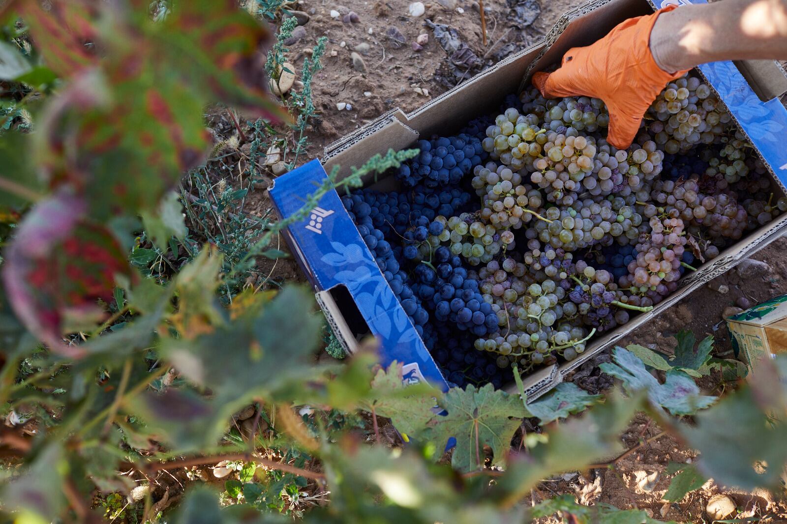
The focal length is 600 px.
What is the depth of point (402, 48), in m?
0.97
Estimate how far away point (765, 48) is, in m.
0.64
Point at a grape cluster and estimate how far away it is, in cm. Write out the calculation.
Pixel: (441, 161)
Opposite edges: (397, 178), (480, 146)
Size in pixels = √((480 − 397)² + (178 − 146)²) = 89 px
Physical size ≈ 11.2 cm
Distance = focal length × physical size / size in pixels = 600 × 11.2 / 89 = 75.5 cm
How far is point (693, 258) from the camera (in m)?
0.77
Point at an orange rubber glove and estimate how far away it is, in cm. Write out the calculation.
Pixel: (613, 76)
Opposite edges: (547, 97), (675, 7)
Size in pixels = √((675 − 547)² + (97 − 7)²) = 156 px
Physical size ≈ 18.6 cm
Distance = focal length × physical size / size in pixels = 600 × 18.6 / 156 = 71.5 cm
